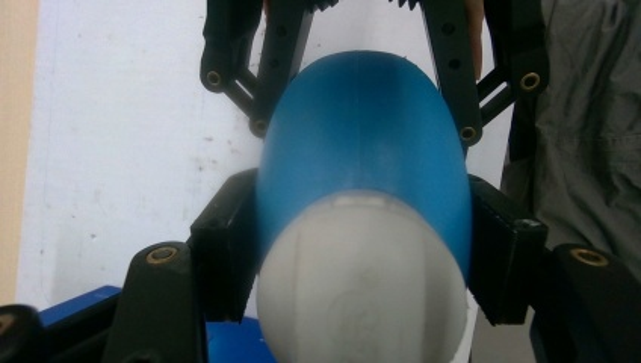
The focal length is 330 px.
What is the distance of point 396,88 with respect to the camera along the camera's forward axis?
0.068 meters

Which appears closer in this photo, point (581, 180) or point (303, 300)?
point (303, 300)

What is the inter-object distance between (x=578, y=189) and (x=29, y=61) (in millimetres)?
661

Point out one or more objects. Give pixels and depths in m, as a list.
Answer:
- white cap (363, 279): 0.059 m

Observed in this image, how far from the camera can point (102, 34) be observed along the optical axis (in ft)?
1.146

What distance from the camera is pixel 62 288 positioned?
14.50 inches

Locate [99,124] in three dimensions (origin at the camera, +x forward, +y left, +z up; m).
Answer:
(0.354, 0.241, 0.062)

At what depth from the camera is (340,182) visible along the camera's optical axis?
0.064 m

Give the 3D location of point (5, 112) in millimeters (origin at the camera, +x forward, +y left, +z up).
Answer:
(384, 371, 81)

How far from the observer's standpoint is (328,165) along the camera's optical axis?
0.065m

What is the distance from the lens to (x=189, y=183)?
342mm

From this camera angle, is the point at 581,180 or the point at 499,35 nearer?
the point at 499,35

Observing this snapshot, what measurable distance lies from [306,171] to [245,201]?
0.078 ft

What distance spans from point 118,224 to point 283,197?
1.170 ft

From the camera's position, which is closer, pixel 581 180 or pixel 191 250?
pixel 191 250

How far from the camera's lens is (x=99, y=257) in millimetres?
360

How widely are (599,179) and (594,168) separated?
14mm

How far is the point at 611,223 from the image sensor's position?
37.7cm
